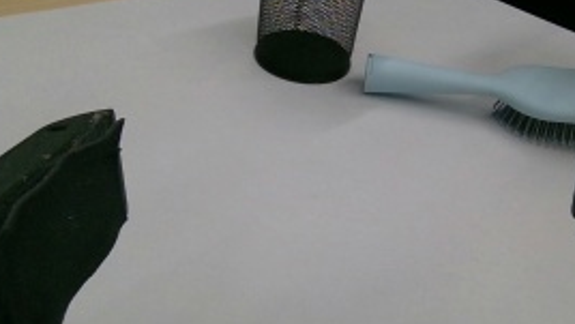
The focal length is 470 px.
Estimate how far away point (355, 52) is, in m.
0.431
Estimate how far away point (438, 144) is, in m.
0.336
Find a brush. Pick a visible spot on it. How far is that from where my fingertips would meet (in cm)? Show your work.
Where the fingertips would meet: at (361, 135), depth: about 11.2 cm
Brush: at (548, 97), depth: about 33.6 cm
Forward = object depth - fingertip depth = 33.6 - 11.2 = 22.4 cm
Right of the fingertips: about 15.6 cm
Down from the fingertips: about -2.3 cm
Straight-line distance = sqrt(forward^2 + right^2 + down^2) = sqrt(22.4^2 + 15.6^2 + (-2.3)^2) = 27.4 cm
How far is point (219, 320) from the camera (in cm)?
20.3
